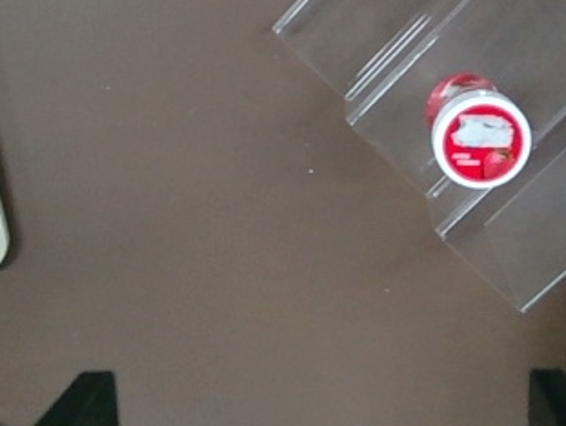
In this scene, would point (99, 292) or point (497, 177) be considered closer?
point (497, 177)

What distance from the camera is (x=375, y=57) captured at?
53.4 cm

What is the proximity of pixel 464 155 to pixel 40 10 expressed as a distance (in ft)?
1.181

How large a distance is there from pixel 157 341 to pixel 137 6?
0.290 metres

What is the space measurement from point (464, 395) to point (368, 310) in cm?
12.1

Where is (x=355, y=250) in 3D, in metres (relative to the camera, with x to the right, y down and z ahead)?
(0.062, 0.031, 0.595)

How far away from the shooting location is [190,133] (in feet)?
1.891

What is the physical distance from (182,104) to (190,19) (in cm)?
6.9

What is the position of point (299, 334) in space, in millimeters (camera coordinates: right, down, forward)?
(16, 104, 629)

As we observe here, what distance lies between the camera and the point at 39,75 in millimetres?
575

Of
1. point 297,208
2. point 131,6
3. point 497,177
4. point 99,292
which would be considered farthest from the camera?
point 99,292

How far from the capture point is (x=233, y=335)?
2.092ft

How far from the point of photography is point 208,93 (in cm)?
56.3

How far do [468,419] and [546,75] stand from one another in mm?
320

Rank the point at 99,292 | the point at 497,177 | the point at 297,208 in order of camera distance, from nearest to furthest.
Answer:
the point at 497,177 < the point at 297,208 < the point at 99,292

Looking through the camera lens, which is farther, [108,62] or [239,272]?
[239,272]

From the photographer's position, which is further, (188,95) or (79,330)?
(79,330)

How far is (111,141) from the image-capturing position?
0.587 m

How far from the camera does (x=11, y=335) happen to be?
0.663 metres

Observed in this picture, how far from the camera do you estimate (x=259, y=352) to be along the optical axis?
640 mm

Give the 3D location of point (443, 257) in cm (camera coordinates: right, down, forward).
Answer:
(13.5, 3.7, 58.7)

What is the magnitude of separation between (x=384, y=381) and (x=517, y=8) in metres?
0.342

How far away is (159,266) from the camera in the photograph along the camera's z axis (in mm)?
622
